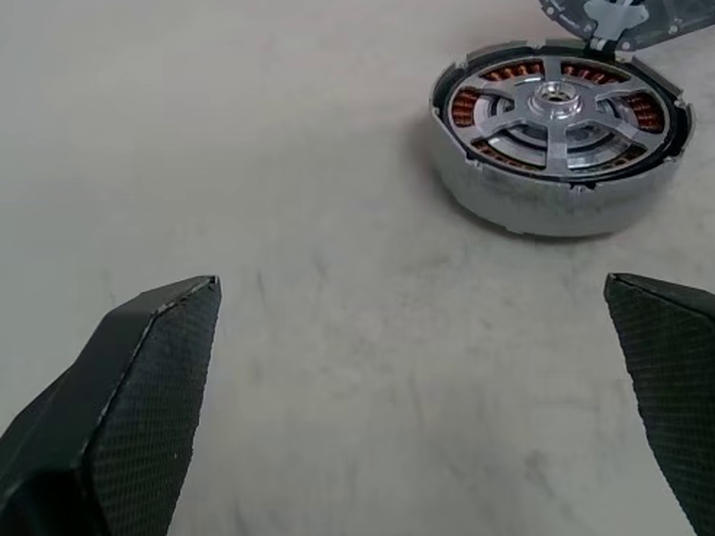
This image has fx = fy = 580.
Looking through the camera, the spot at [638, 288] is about 9 centimetres away.
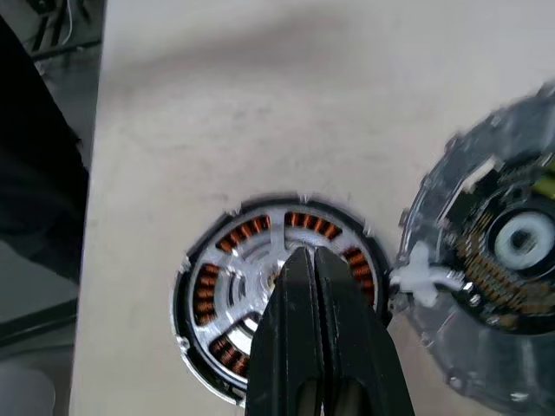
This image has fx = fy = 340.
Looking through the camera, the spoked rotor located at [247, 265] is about 13 centimetres away.
